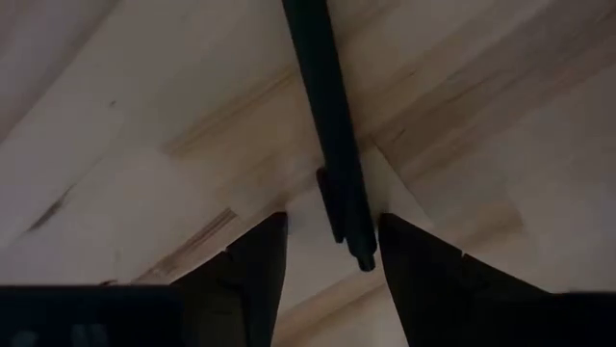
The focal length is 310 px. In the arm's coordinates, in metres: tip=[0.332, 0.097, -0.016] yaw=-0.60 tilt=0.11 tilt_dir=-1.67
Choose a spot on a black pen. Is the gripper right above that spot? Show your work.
Black pen: at (321, 96)
Spot straight below the gripper: (338, 230)
Gap right in the picture ≈ -0.008 m
Gap up in the picture ≈ 0.048 m
Picture right, in the arm's axes = (cos(yaw), sin(yaw)) = (cos(-0.60), sin(-0.60)) = (0.825, -0.565)
Picture up, in the arm's axes = (-sin(yaw), cos(yaw)) = (0.565, 0.825)
Move = gap right × picture right + gap up × picture up = -0.008 × (0.825, -0.565) + 0.048 × (0.565, 0.825) = (0.021, 0.044) m
New position = tip + move = (0.332, 0.097) + (0.021, 0.044) = (0.353, 0.141) m
Length of the move = √(0.021² + 0.044²) = 0.049 m
Lined up (within 0.02 m)? 0.049 ≥ 0.02, so no
